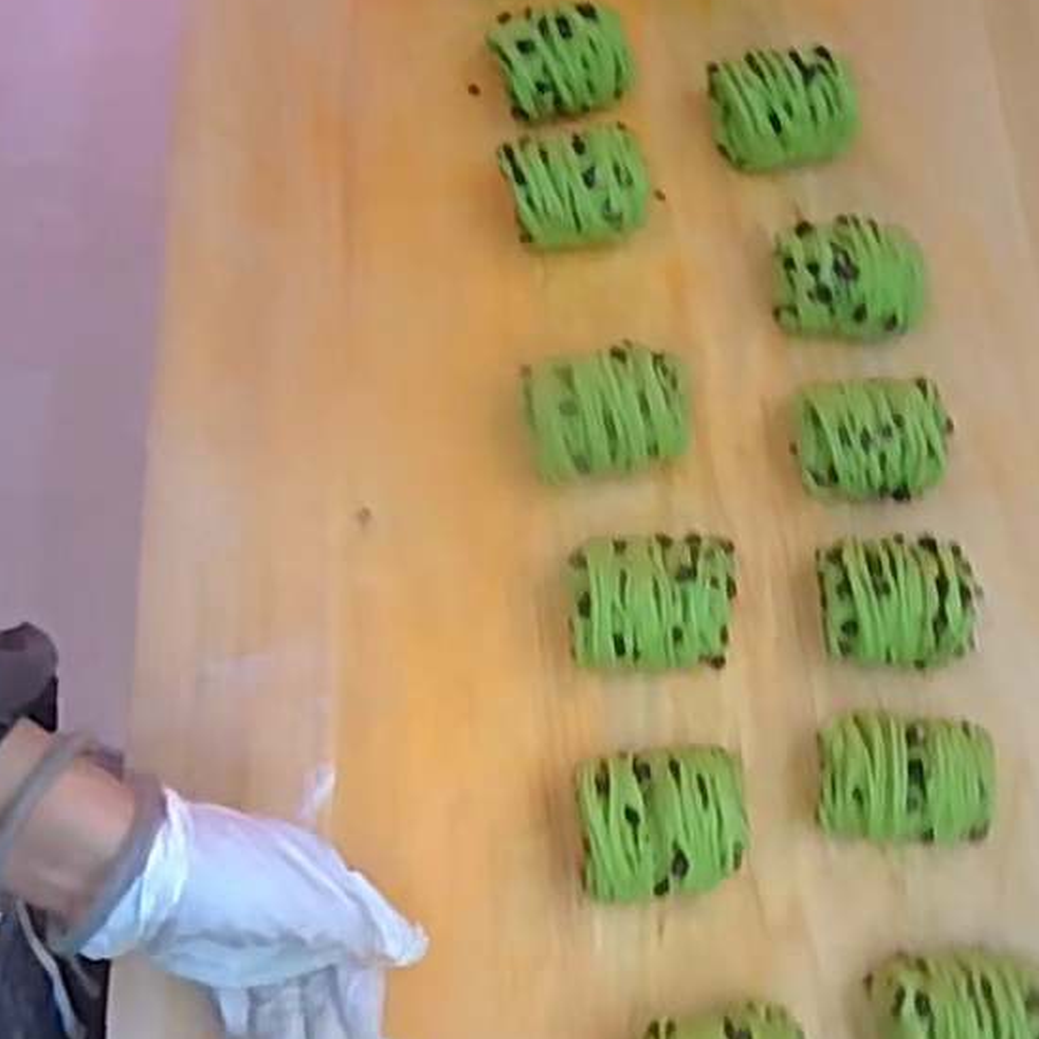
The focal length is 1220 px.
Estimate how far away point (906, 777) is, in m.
0.502
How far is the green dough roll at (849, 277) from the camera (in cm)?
60.3
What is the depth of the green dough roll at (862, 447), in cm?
57.3
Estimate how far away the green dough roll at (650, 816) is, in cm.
51.2
